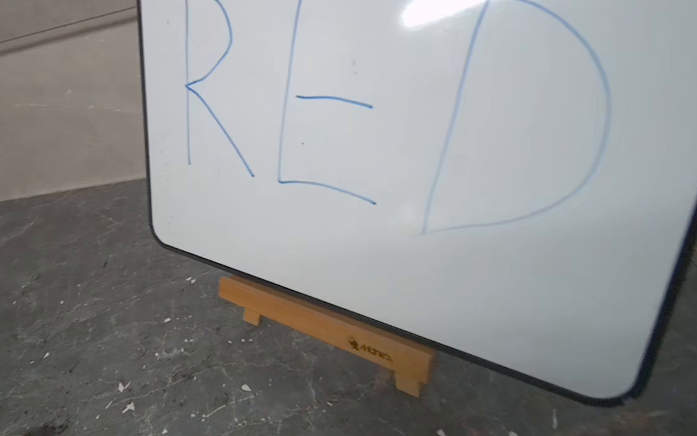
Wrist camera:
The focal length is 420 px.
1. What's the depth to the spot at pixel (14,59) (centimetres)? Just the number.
51.1
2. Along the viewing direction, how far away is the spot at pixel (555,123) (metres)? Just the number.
0.256
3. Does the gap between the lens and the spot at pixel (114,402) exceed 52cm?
no
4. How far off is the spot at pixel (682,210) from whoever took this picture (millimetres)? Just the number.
244
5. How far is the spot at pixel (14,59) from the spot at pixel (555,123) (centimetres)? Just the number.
64.7
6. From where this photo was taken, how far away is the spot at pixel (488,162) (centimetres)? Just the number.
27.6
